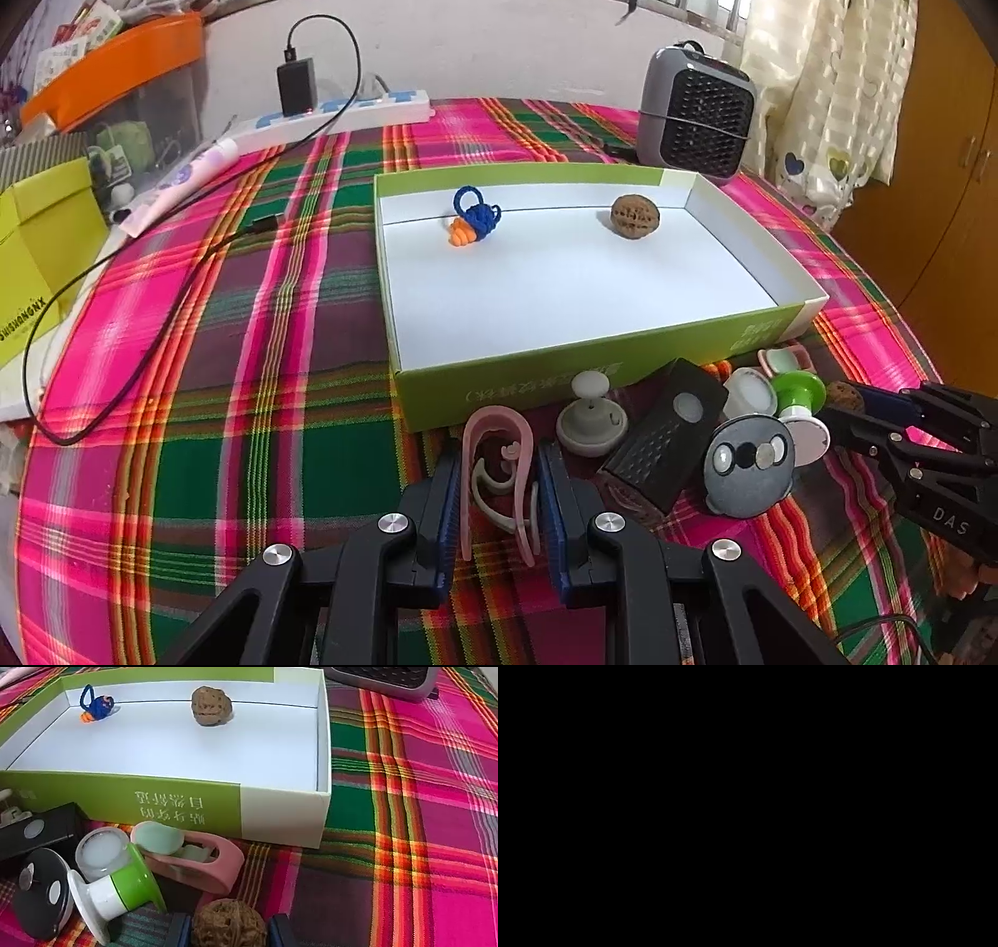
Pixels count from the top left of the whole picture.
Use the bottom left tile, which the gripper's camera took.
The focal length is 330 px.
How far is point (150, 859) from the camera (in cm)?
13.7
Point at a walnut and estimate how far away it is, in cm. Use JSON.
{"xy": [229, 939], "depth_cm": 10.6}
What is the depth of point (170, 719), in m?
0.24
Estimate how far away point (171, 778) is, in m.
0.14
